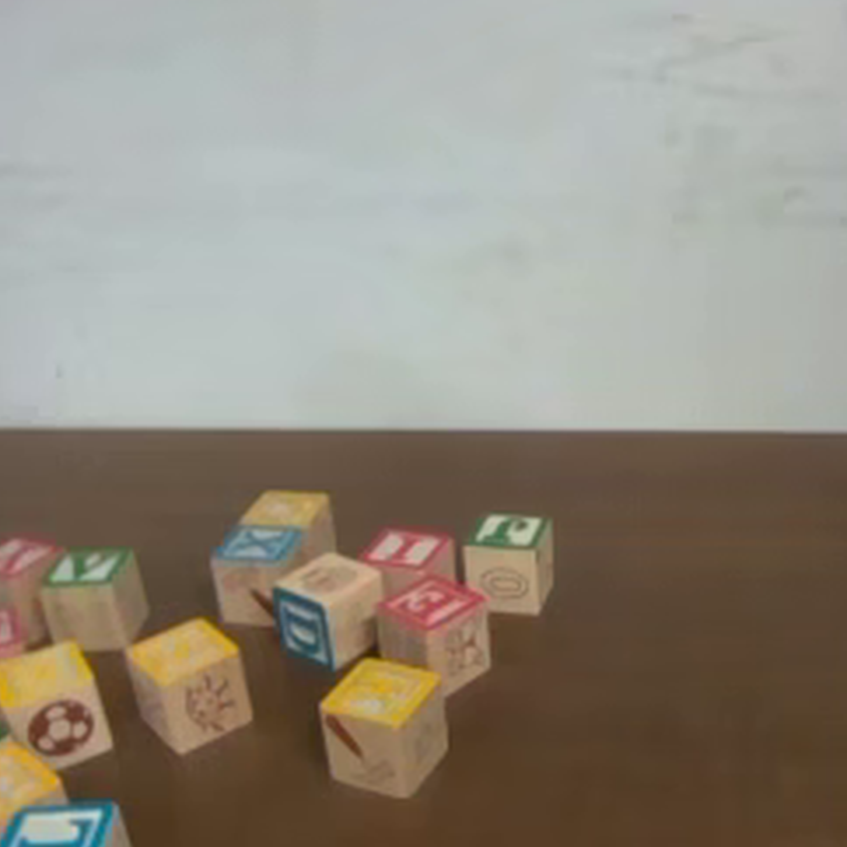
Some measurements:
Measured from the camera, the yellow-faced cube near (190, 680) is 0.386 meters away.
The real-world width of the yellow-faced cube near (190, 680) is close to 0.035 meters.
